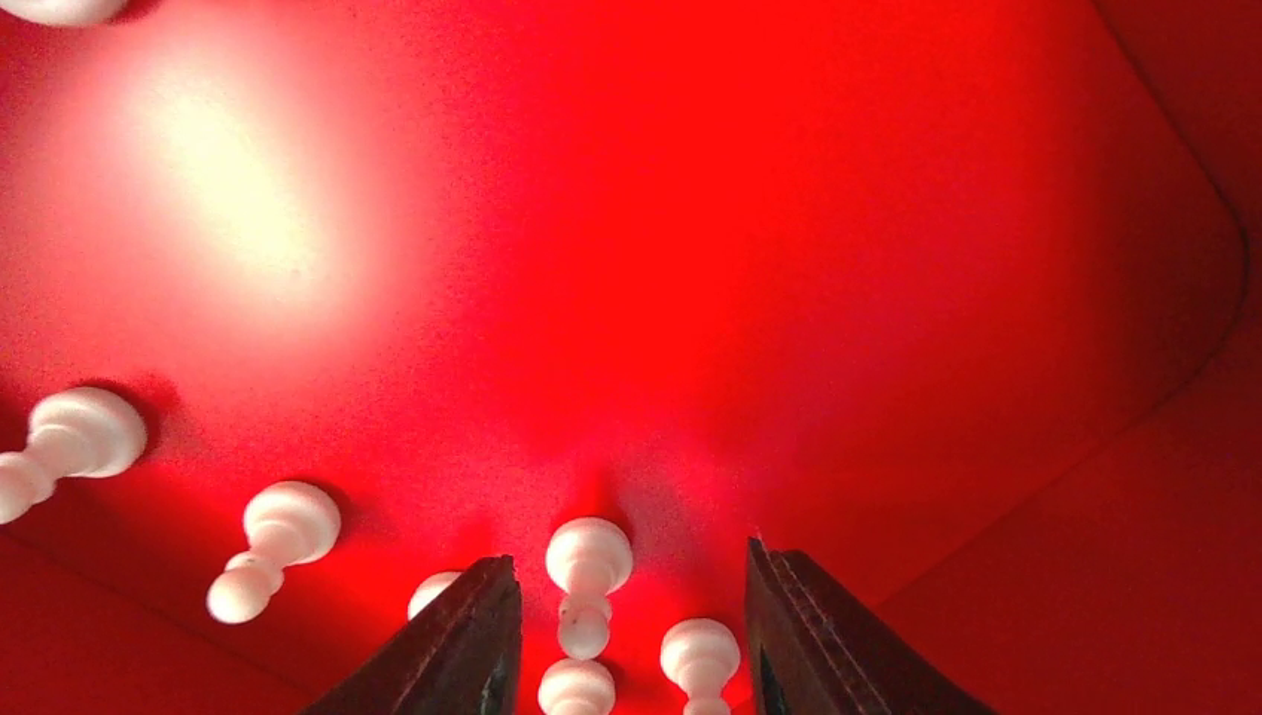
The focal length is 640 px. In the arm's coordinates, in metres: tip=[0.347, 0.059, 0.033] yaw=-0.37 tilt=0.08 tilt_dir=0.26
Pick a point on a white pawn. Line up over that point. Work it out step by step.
White pawn: at (85, 440)
Where the gripper would land: (640, 503)
Offset right in the image: about -0.088 m
Offset up in the image: about 0.020 m
Image right, in the arm's axes = (cos(yaw), sin(yaw)) = (cos(-0.37), sin(-0.37)) = (0.932, -0.362)
Image up, in the arm's axes = (-sin(yaw), cos(yaw)) = (0.362, 0.932)
Move = offset right * image right + offset up * image up = -0.088 * (0.932, -0.362) + 0.020 * (0.362, 0.932) = (-0.075, 0.050) m
Target = tip + move = (0.347, 0.059) + (-0.075, 0.050) = (0.272, 0.109) m
Length of the move = sqrt((-0.075)^2 + 0.050^2) = 0.090 m
Lined up before moving (within 0.02 m)? 0.090 >= 0.02, so no
